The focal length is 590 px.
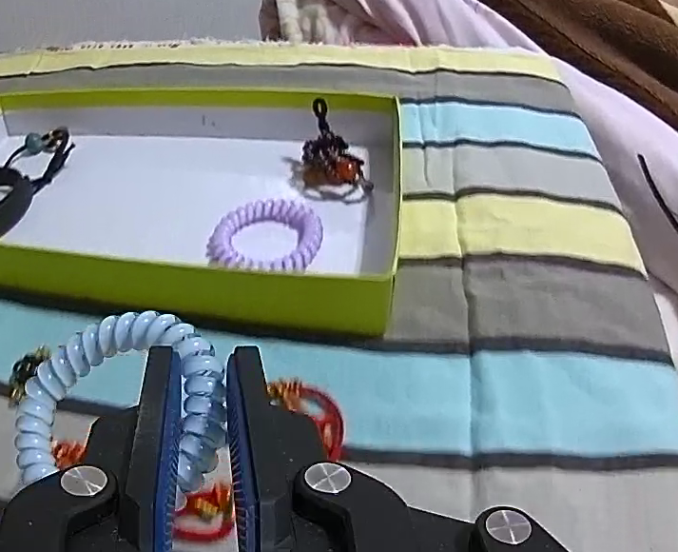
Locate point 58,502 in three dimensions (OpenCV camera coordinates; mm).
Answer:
(-37, 33, 70)

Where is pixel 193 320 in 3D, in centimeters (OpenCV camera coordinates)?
(-6.2, 1.9, 24.7)

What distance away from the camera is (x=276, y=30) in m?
0.772

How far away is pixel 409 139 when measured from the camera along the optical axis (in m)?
0.355

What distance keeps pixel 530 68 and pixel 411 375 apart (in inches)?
12.03

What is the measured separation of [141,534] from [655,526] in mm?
189

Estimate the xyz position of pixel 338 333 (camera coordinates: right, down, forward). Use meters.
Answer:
(0.000, 0.024, 0.245)

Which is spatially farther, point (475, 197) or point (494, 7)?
point (494, 7)

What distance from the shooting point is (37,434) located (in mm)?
118

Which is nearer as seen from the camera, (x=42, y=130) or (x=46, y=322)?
(x=46, y=322)

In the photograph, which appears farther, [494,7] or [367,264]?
[494,7]

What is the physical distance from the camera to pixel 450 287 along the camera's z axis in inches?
10.38

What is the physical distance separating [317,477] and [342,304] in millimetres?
149

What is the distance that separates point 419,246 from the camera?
0.285 m

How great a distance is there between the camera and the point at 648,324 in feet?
0.808

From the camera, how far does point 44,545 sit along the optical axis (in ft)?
0.204

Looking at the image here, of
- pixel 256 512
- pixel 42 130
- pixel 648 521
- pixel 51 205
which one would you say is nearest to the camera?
pixel 256 512

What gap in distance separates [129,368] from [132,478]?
157 millimetres

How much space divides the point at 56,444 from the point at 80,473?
0.464ft

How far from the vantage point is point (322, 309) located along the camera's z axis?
0.234m

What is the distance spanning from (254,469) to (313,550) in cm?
1.8

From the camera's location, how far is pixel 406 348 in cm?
24.0

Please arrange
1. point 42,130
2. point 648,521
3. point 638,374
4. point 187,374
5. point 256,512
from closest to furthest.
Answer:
point 256,512, point 187,374, point 648,521, point 638,374, point 42,130
